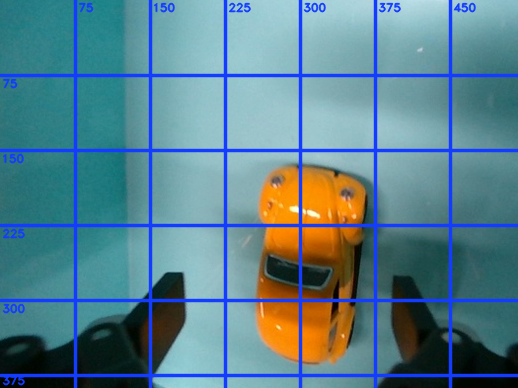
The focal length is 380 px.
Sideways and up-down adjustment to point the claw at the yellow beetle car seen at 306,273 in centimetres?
Shift 0.8 cm to the right and 1.4 cm up.

